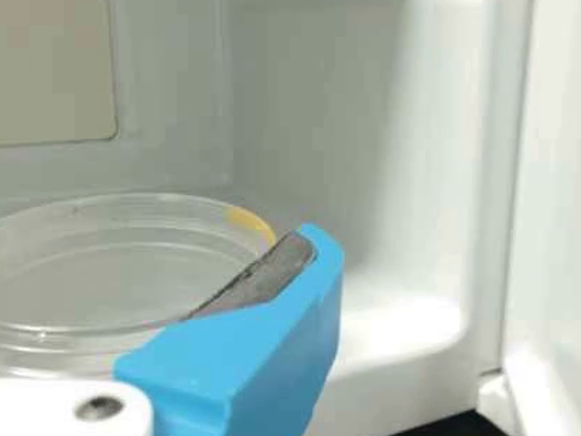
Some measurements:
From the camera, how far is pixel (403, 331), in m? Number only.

0.257

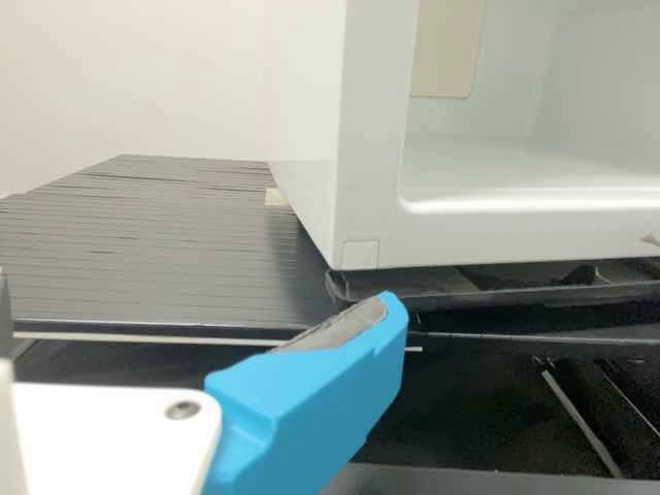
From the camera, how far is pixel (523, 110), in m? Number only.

0.529

